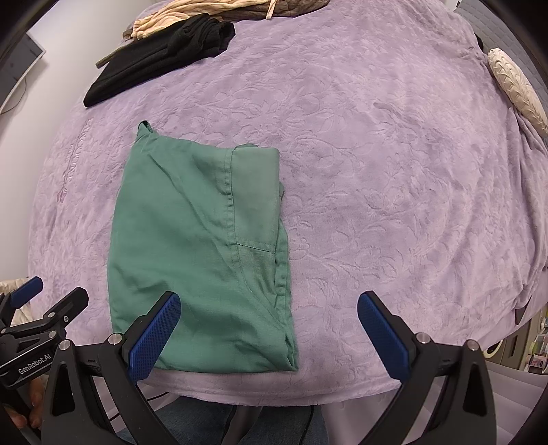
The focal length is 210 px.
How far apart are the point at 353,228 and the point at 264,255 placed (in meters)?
0.12

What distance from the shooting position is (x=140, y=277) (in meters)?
0.21

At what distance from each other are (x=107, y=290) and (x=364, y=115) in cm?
54.5

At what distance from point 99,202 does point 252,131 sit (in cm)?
32.0

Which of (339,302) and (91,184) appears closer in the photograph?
(339,302)

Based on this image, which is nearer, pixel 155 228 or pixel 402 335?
pixel 402 335

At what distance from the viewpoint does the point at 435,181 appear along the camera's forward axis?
0.27 metres

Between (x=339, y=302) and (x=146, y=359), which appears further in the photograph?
(x=339, y=302)

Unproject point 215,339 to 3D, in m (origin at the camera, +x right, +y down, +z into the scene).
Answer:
(-0.060, 0.119, 0.210)

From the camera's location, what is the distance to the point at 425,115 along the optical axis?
11.67 inches

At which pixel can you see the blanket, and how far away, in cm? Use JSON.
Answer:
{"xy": [393, 170], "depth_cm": 27.7}

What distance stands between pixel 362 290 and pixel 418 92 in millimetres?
463

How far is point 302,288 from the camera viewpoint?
0.840 feet

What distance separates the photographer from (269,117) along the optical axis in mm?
311

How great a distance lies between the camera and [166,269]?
0.23 metres

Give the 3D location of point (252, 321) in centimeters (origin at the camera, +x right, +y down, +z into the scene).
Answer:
(-1.6, 8.6, 19.4)

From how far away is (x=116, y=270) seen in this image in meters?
0.22

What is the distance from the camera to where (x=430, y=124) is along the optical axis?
0.29 m

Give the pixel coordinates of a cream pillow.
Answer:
[517,89]
